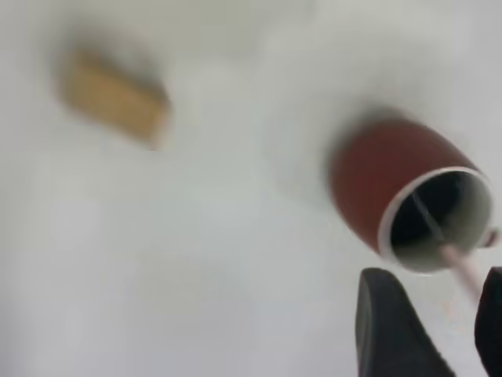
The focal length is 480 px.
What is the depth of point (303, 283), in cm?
44.9
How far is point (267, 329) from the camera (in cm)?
46.1
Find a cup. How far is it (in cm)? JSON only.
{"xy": [392, 184], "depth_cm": 31.5}
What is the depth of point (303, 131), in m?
0.381
